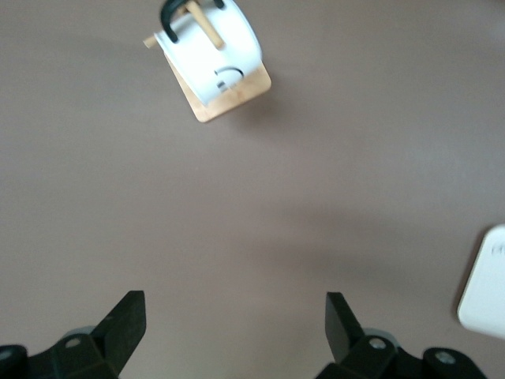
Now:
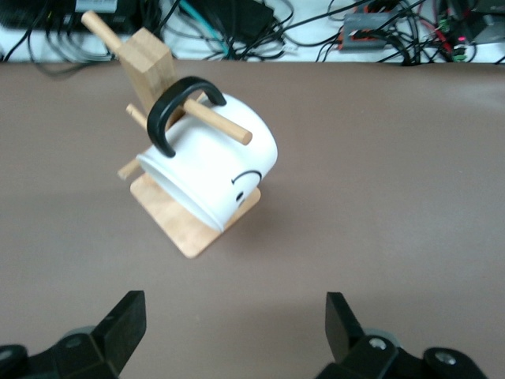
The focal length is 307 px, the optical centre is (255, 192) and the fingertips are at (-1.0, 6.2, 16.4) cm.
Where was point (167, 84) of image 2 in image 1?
out of view
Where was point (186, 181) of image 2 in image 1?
[182, 65]
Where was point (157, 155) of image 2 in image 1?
[166, 37]
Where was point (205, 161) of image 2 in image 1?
[198, 52]
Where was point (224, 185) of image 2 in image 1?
[209, 74]
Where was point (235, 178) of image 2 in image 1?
[218, 70]
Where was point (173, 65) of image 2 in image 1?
out of view
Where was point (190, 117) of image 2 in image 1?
[191, 14]
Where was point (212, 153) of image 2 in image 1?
[204, 47]
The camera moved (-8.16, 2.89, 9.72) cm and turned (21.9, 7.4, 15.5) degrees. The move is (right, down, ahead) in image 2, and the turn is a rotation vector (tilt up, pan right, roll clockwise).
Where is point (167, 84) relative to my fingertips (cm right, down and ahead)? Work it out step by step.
Same point in image 1: out of view, so can't triangulate
Estimated depth ≈ 22.3 cm
Right of the camera = (x − centre x) × depth / focal length = (167 − 255) × 22.3 / 307 = -6.4 cm
Down from the camera = (y − centre y) × depth / focal length = (84 − 192) × 22.3 / 307 = -7.8 cm
Offset = (right, down, depth) − fingertips = (-6.4, -7.8, 22.3) − (-1.0, 6.2, 16.4) = (-5.4, -14.0, 5.9) cm
Would the fingertips close on that exact spot? no
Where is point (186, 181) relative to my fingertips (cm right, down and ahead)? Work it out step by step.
Same point in image 1: (182, 65)
Lens distortion: small
Corrected for the turn = (182, 65) rotated by (-21.9, -7.4, -15.5) degrees = (130, 213)
Disparity in x = 130 − 186 = -56 px
Pixels from centre = 130 − 255 = -125 px
Depth = (focal length × move right − pixels from centre × move ahead) / disparity = (307 × (-8.16) − (-125) × 9.72) / (-56) = (-2505.12 − (-1215)) / (-56) = -1290.12 / (-56) = 23.0 cm
Right of the camera = (x − centre x) × depth / focal length = (186 − 255) × 23.0 / 307 = -5.2 cm
Down from the camera = (y − centre y) × depth / focal length = (181 − 192) × 23.0 / 307 = -0.8 cm
Offset = (right, down, depth) − fingertips = (-5.2, -0.8, 23.0) − (-1.0, 6.2, 16.4) = (-4.2, -7.0, 6.6) cm
Would the fingertips close on that exact spot? no
